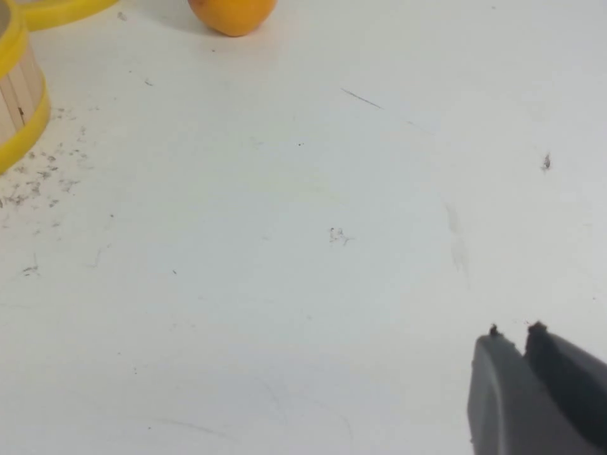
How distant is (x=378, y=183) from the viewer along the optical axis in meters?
0.358

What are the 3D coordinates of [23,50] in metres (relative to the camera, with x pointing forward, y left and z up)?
(0.366, 0.180, 0.114)

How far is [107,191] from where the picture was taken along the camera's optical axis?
34.4 centimetres

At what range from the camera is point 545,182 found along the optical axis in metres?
0.363

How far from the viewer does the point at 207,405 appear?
239 mm

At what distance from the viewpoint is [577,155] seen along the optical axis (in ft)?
1.265

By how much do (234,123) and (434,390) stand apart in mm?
237

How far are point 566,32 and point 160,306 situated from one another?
0.451 metres

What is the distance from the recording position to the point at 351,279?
0.973 feet

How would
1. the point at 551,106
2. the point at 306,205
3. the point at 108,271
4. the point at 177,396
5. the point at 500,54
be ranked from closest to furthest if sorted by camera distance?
the point at 177,396 < the point at 108,271 < the point at 306,205 < the point at 551,106 < the point at 500,54

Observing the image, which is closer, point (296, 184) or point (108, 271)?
point (108, 271)

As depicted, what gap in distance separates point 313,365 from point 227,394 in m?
0.040

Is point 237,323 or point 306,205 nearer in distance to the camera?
point 237,323

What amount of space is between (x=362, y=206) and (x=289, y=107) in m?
0.122

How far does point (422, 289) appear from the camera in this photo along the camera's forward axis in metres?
0.293

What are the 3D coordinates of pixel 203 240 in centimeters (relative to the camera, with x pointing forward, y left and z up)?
(31.4, 5.5, -0.7)

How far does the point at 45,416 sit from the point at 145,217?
128mm

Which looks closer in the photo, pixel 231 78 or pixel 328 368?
pixel 328 368

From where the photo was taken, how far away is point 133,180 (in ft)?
1.158

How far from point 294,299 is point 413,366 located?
65mm

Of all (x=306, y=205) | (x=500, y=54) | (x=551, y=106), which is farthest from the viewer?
(x=500, y=54)

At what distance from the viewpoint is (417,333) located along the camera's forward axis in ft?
0.891

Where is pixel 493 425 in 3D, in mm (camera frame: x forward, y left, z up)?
(84, -27, -29)
